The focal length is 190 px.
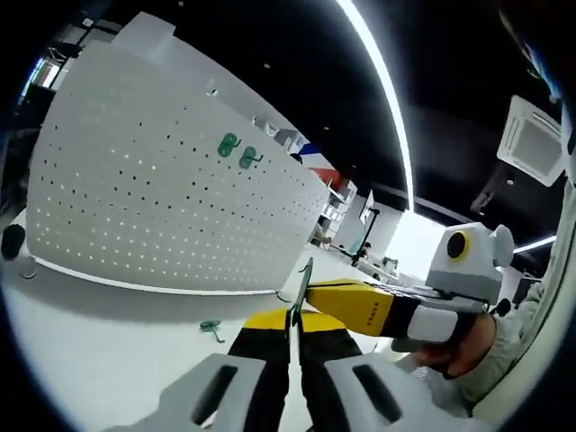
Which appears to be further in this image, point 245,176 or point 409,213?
point 409,213

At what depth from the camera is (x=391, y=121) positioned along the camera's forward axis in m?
2.31

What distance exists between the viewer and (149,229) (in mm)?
255

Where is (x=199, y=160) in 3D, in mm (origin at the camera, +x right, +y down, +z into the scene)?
(-152, -98, 279)

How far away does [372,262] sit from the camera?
3.82m

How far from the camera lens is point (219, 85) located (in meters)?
2.18

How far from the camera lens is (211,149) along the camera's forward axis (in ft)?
0.94

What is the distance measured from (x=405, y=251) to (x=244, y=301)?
5564 mm

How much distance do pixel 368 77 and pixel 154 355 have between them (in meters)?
2.69

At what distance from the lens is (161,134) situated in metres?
0.22

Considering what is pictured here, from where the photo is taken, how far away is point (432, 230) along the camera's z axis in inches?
177.82

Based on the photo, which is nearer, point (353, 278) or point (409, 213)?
point (353, 278)

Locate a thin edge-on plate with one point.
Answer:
[305, 283]

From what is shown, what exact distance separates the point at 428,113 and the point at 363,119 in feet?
3.61

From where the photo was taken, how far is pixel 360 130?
2.86 m

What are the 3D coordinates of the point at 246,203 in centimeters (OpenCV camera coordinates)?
(-9.2, -3.2, 38.3)

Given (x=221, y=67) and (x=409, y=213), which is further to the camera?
(x=409, y=213)

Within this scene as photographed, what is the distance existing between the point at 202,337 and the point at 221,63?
3286 millimetres
